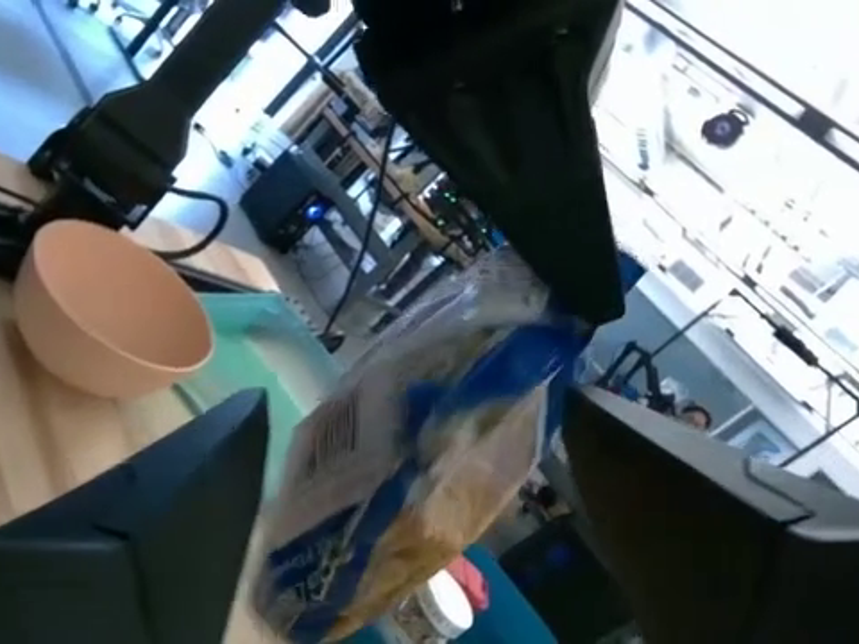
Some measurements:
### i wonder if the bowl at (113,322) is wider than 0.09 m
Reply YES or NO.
YES.

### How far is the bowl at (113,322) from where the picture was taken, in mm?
483

